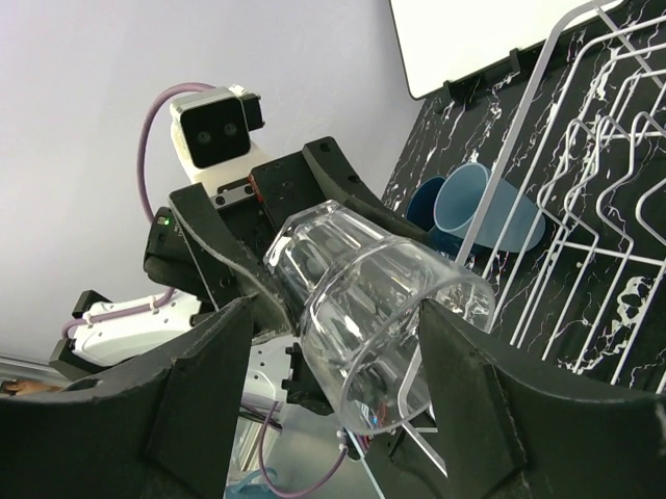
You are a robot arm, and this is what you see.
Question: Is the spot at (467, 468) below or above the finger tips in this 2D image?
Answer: Below.

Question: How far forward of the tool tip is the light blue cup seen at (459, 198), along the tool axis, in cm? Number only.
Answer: 26.5

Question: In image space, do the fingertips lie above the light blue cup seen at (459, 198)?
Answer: No.

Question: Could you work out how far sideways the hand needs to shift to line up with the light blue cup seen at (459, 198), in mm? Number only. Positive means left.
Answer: -142

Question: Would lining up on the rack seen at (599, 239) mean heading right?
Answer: Yes.

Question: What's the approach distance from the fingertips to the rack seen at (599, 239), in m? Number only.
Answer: 0.175

